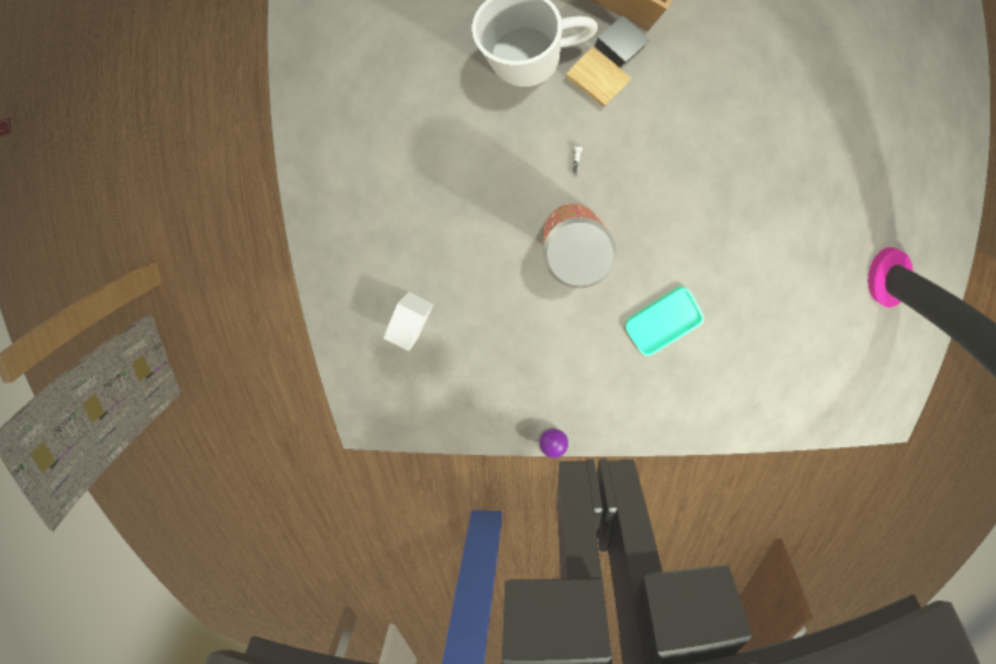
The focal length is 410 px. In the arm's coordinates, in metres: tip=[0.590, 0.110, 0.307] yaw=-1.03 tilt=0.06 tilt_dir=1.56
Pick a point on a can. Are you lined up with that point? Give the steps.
Can: pixel (578, 247)
Where the gripper would land: (563, 244)
Error right in the picture ~ 0.013 m
Error up in the picture ~ -0.003 m
Picture right, in the arm's axes = (cos(yaw), sin(yaw)) = (cos(-1.03), sin(-1.03)) = (0.515, -0.857)
Picture up, in the arm's axes = (-sin(yaw), cos(yaw)) = (0.857, 0.515)
Move = error right * picture right + error up * picture up = 0.013 * (0.515, -0.857) + (-0.003) * (0.857, 0.515) = (0.004, -0.013) m
Target = tip + move = (0.590, 0.110) + (0.004, -0.013) = (0.594, 0.097) m
Distance to move = sqrt(0.004**2 + (-0.013)**2) = 0.014 m
Lined up (within 0.02 m)? 0.014 < 0.02, so yes
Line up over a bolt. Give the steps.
Bolt: pixel (576, 159)
Where the gripper would land: (563, 244)
Error right in the picture ~ 0.018 m
Error up in the picture ~ 0.074 m
Picture right, in the arm's axes = (cos(yaw), sin(yaw)) = (cos(-1.03), sin(-1.03)) = (0.515, -0.857)
Picture up, in the arm's axes = (-sin(yaw), cos(yaw)) = (0.857, 0.515)
Move = error right * picture right + error up * picture up = 0.018 * (0.515, -0.857) + 0.074 * (0.857, 0.515) = (0.073, 0.023) m
Target = tip + move = (0.590, 0.110) + (0.073, 0.023) = (0.663, 0.133) m
Distance to move = sqrt(0.073**2 + 0.023**2) = 0.077 m
Lined up before the move (within 0.02 m)? 0.077 >= 0.02, so no
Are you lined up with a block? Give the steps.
Block: pixel (598, 76)
Where the gripper would land: (563, 244)
Error right in the picture ~ 0.039 m
Error up in the picture ~ 0.170 m
Picture right, in the arm's axes = (cos(yaw), sin(yaw)) = (cos(-1.03), sin(-1.03)) = (0.515, -0.857)
Picture up, in the arm's axes = (-sin(yaw), cos(yaw)) = (0.857, 0.515)
Move = error right * picture right + error up * picture up = 0.039 * (0.515, -0.857) + 0.170 * (0.857, 0.515) = (0.166, 0.054) m
Target = tip + move = (0.590, 0.110) + (0.166, 0.054) = (0.756, 0.164) m
Distance to move = sqrt(0.166**2 + 0.054**2) = 0.175 m
Lined up (within 0.02 m)? 0.175 >= 0.02, so no
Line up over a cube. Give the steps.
Cube: pixel (620, 41)
Where the gripper would land: (563, 244)
Error right in the picture ~ 0.061 m
Error up in the picture ~ 0.208 m
Picture right, in the arm's axes = (cos(yaw), sin(yaw)) = (cos(-1.03), sin(-1.03)) = (0.515, -0.857)
Picture up, in the arm's axes = (-sin(yaw), cos(yaw)) = (0.857, 0.515)
Move = error right * picture right + error up * picture up = 0.061 * (0.515, -0.857) + 0.208 * (0.857, 0.515) = (0.210, 0.055) m
Target = tip + move = (0.590, 0.110) + (0.210, 0.055) = (0.800, 0.165) m
Distance to move = sqrt(0.210**2 + 0.055**2) = 0.217 m
Lined up before the move (within 0.02 m)? 0.217 >= 0.02, so no
